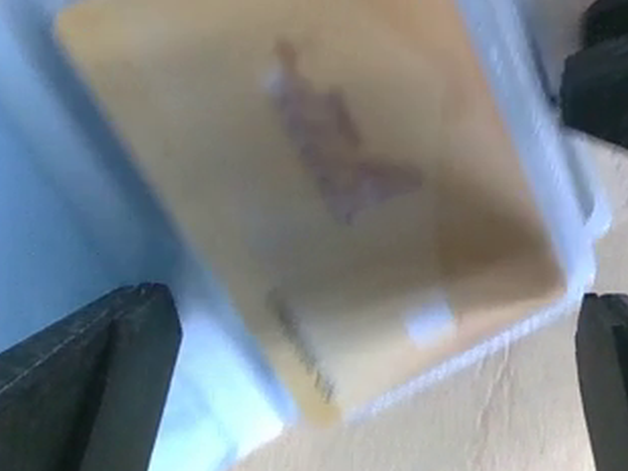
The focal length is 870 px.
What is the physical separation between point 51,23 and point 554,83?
91 millimetres

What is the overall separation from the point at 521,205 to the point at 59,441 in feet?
0.275

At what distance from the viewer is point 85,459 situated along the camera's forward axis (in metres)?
0.116

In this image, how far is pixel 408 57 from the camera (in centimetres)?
13.5

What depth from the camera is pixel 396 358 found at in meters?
0.160

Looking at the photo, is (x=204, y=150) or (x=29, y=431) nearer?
(x=29, y=431)

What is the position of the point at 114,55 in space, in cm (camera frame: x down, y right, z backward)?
(-2.6, -2.8, -12.9)

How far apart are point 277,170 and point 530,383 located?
0.088 meters

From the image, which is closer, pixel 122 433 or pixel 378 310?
pixel 122 433

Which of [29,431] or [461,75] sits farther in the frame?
[461,75]

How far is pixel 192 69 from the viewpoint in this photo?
0.430ft

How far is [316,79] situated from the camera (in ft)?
0.441

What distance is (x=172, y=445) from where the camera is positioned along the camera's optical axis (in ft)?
0.551

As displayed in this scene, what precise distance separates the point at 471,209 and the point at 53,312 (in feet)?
0.235

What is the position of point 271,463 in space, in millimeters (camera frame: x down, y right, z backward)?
(46, -8, -184)

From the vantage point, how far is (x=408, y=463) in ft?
0.635

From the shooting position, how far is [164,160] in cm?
13.6

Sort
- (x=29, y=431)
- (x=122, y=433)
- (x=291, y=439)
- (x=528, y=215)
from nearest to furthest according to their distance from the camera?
(x=29, y=431) → (x=122, y=433) → (x=528, y=215) → (x=291, y=439)

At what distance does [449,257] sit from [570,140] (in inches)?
1.51

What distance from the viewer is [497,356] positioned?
0.606ft

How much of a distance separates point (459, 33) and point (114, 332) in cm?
6.8

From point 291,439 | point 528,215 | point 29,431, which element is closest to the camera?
point 29,431

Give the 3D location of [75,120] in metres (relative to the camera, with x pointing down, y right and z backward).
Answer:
(-0.018, -0.036, -0.138)
